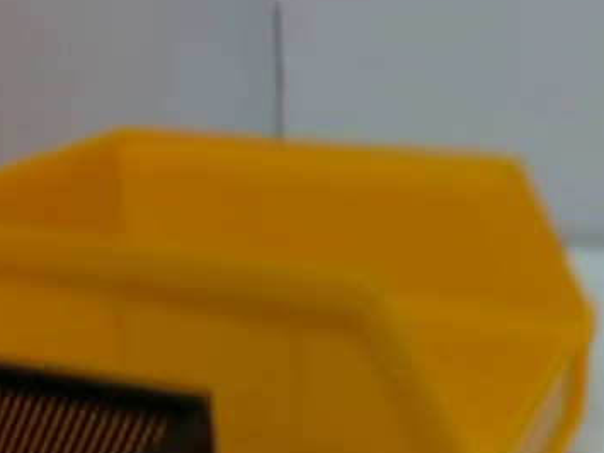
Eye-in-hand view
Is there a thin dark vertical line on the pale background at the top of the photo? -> Yes, there is
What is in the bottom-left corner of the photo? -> A dark-edged object with brownish stripes
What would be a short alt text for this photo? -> Blurry close-up of a yellow-orange plastic bin
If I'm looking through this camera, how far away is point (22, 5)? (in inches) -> 19.8 inches
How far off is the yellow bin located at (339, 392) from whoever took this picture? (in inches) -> 11.7 inches
